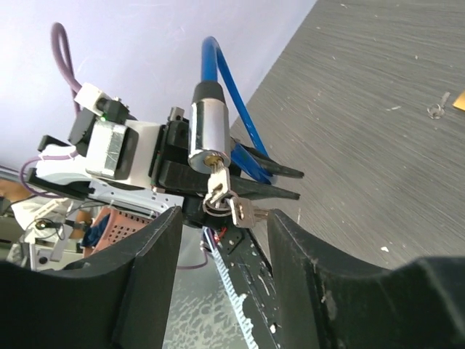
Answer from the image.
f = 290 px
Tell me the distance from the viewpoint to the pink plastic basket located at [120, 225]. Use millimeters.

1014 millimeters

